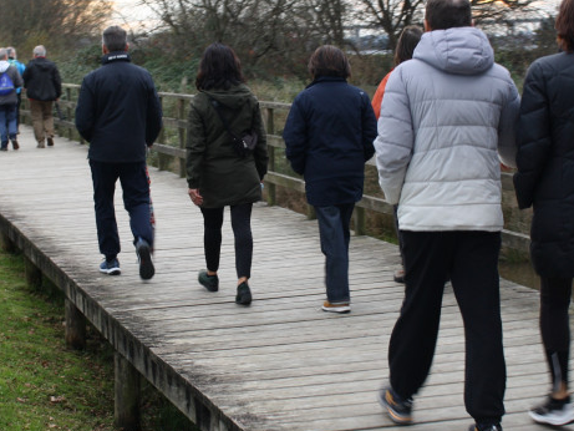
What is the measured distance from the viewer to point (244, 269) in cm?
636

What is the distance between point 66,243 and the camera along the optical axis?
876 centimetres

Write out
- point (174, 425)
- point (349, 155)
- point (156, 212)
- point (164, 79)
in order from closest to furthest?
point (349, 155)
point (174, 425)
point (156, 212)
point (164, 79)

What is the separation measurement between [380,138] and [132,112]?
3.36 meters

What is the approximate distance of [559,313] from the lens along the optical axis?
4.05 m

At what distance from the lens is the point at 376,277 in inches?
281

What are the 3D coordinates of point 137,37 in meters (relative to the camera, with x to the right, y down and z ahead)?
(-3.43, -4.08, 23.25)

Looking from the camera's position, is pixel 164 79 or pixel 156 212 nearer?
pixel 156 212

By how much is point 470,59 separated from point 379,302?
282cm

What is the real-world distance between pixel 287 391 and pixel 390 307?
1.70 meters

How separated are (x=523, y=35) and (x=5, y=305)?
12837 millimetres

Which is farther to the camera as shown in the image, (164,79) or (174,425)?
(164,79)

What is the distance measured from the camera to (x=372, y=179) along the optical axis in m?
13.8

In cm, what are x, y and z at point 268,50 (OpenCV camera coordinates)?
(-41, -359, 2212)

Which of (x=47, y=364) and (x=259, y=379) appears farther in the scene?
(x=47, y=364)

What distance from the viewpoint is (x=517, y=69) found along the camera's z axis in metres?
19.1

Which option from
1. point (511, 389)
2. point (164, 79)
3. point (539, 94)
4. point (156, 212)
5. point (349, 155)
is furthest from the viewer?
point (164, 79)

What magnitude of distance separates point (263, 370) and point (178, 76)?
60.5 ft

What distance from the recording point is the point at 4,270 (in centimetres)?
1049

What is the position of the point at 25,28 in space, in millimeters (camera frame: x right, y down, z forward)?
(-9152, -6555, 35331)

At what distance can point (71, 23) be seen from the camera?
35356mm

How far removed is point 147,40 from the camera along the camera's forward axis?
23.2m

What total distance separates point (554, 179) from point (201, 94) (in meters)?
2.87
